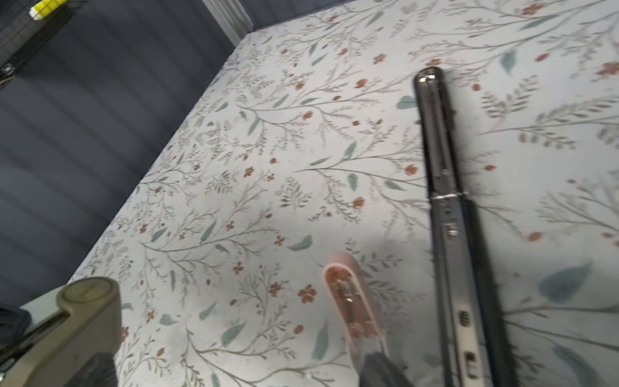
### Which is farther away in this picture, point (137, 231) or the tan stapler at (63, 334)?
Point (137, 231) is the farther one.

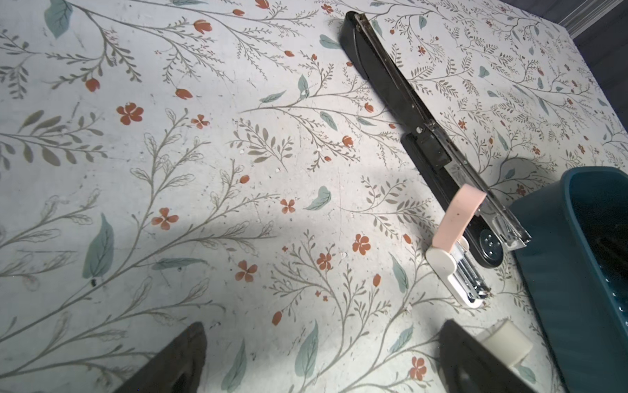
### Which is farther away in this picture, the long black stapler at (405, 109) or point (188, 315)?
The long black stapler at (405, 109) is the farther one.

